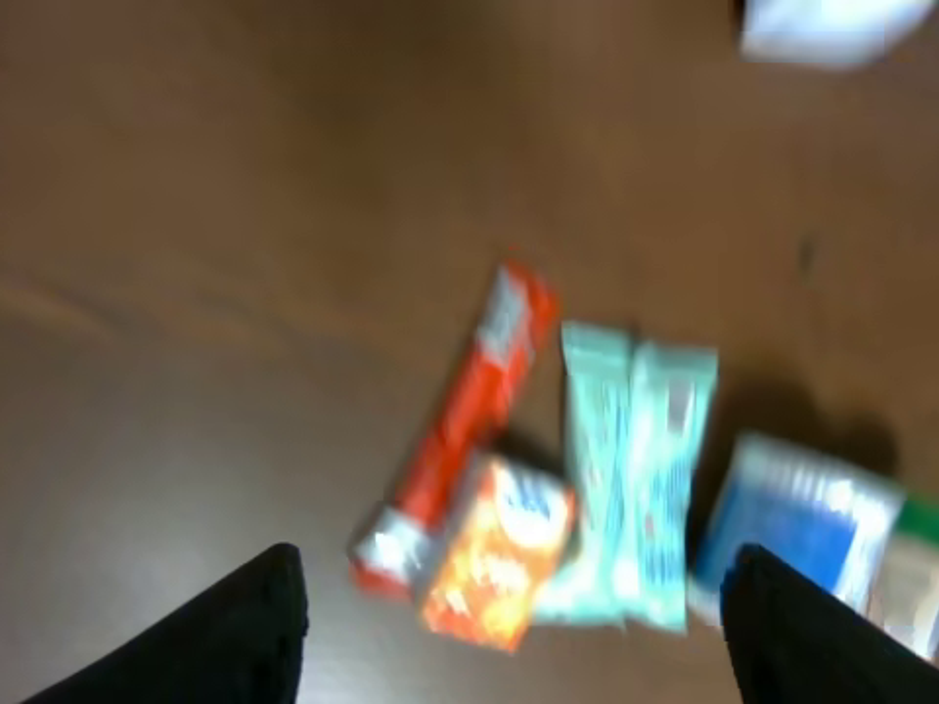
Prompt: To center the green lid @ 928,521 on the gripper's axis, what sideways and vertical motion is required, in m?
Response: 0.210 m to the right, then 0.144 m down

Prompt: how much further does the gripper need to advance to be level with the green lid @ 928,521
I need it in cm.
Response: 17.8 cm

